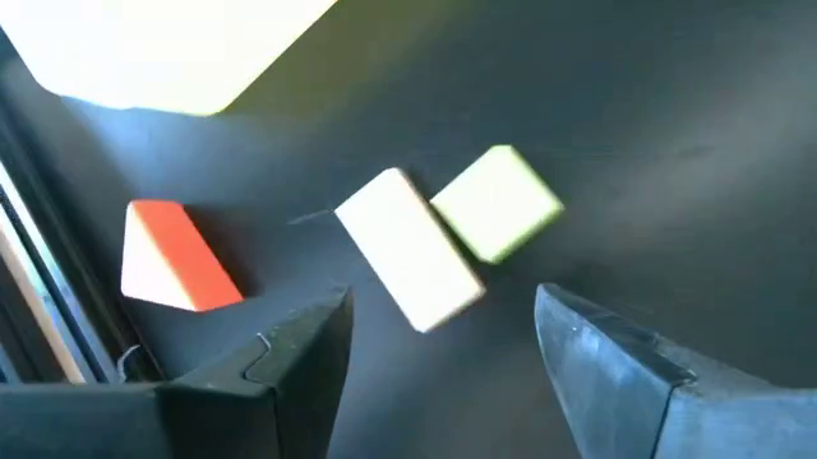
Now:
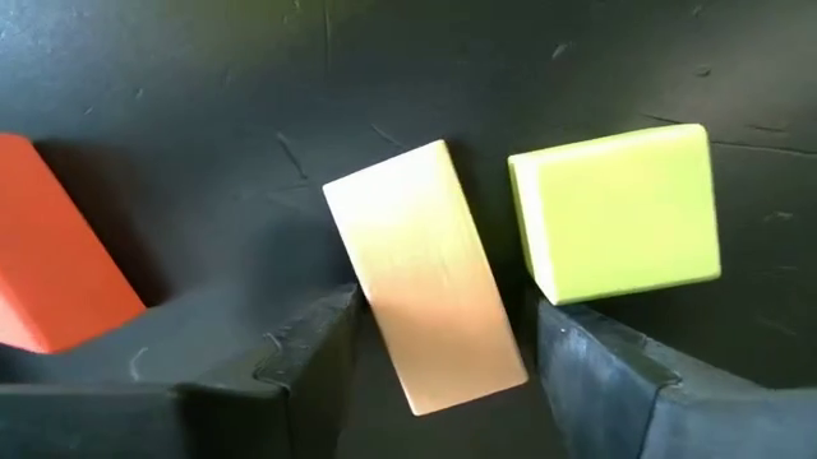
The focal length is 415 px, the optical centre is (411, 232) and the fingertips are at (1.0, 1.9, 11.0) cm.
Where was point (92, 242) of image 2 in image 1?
[211, 258]
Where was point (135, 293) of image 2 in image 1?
[237, 289]
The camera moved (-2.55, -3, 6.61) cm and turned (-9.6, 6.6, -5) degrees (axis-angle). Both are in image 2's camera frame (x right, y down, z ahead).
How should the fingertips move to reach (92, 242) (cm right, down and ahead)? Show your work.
Match in image 1: (211, 258)
Lens distortion: small
Corrected for the turn = (211, 258) rotated by (9.6, -6.6, 5) degrees = (148, 167)
Parallax in y = 167 - 242 = -75 px
Pixels from centre = 167 - 232 = -65 px
Depth = (focal length * move down - pixels from centre * move ahead) / parallax = (415 * (-3) - (-65) * 6.61) / (-75) = (-1245 - (-429.65)) / (-75) = -815.35 / (-75) = 10.9 cm
Right of the camera = (x - centre x) * depth / focal length = (92 - 411) * 10.9 / 415 = -8.4 cm
Down from the camera = (y - centre y) * depth / focal length = (242 - 232) * 10.9 / 415 = 0.3 cm
From the fingertips = (right, down, depth) - fingertips = (-8.4, 0.3, 10.9) - (1.0, 1.9, 11.0) = (-9.4, -1.6, -0.1) cm
Would closing now pinch that exact spot? no
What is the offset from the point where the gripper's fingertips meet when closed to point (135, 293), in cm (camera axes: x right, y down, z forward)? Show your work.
Match in image 1: (237, 289)
Lens distortion: small
Corrected for the turn = (237, 289) rotated by (9.6, -6.6, 5) degrees = (177, 202)
Parallax in y = 202 - 293 = -91 px
Pixels from centre = 202 - 232 = -30 px
Depth = (focal length * move down - pixels from centre * move ahead) / parallax = (415 * (-3) - (-30) * 6.61) / (-91) = (-1245 - (-198.3)) / (-91) = -1046.7 / (-91) = 11.5 cm
Right of the camera = (x - centre x) * depth / focal length = (135 - 411) * 11.5 / 415 = -7.6 cm
Down from the camera = (y - centre y) * depth / focal length = (293 - 232) * 11.5 / 415 = 1.7 cm
From the fingertips = (right, down, depth) - fingertips = (-7.6, 1.7, 11.5) - (1.0, 1.9, 11.0) = (-8.6, -0.2, 0.5) cm
Would closing now pinch that exact spot? no
